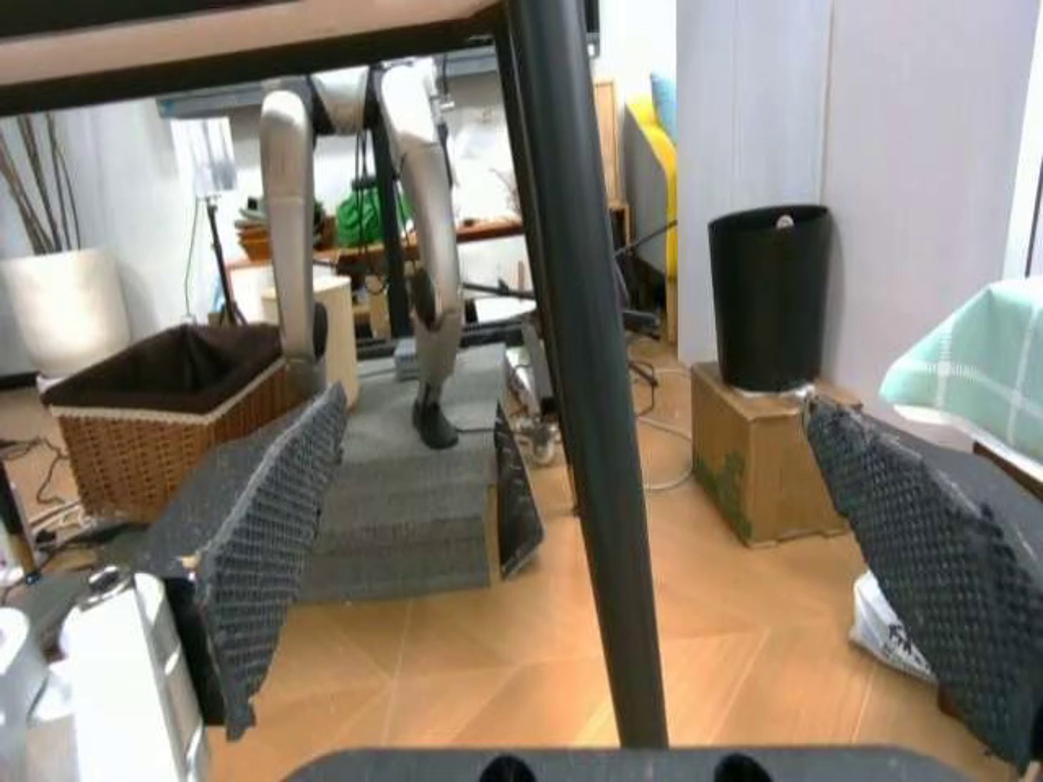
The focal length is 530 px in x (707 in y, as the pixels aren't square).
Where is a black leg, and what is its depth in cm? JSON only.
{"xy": [556, 88], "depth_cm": 31.6}
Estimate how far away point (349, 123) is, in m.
1.06
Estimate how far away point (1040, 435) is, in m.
0.50
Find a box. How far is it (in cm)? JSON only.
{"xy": [752, 452], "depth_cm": 92.9}
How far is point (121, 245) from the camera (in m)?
2.49
